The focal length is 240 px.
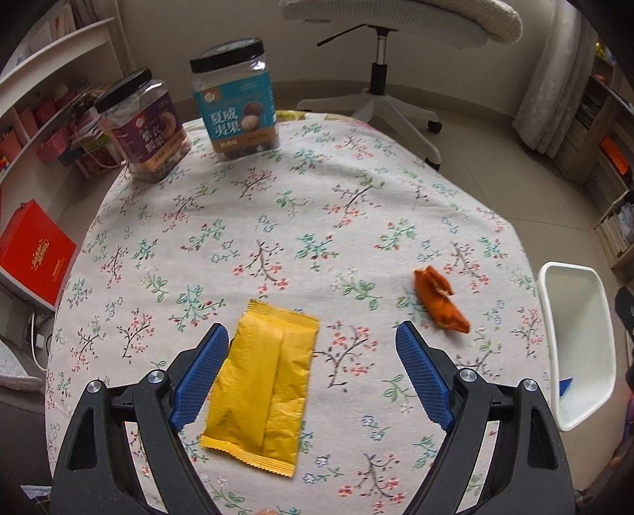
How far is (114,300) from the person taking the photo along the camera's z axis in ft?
0.680

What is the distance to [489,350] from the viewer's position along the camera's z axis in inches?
6.64

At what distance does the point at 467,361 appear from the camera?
16.7 centimetres

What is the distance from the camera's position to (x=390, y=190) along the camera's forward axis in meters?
0.258

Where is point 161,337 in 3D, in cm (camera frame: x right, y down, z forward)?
(-13.9, 7.0, 18.7)

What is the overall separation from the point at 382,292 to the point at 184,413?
178mm

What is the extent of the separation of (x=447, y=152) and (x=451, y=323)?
0.822 m

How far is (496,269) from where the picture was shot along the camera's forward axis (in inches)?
8.21

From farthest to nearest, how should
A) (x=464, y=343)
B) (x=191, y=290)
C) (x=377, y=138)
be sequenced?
1. (x=377, y=138)
2. (x=191, y=290)
3. (x=464, y=343)

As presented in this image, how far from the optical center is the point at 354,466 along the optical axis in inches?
5.23

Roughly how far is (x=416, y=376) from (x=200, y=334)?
176 millimetres

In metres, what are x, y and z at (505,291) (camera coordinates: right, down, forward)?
(0.202, 0.031, 0.195)

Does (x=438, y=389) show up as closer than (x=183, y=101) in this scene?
Yes

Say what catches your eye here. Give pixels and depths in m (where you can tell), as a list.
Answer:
- floral tablecloth (301, 222): 0.248 m
- crumpled orange wrapper (440, 305): 0.181 m
- red box (34, 254)
- flat yellow wrapper (262, 386): 0.156 m

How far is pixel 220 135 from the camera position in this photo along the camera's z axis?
0.270 m

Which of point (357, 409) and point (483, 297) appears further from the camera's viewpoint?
point (483, 297)

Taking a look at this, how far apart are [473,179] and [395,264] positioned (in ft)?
2.332

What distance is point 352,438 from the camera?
0.145 metres
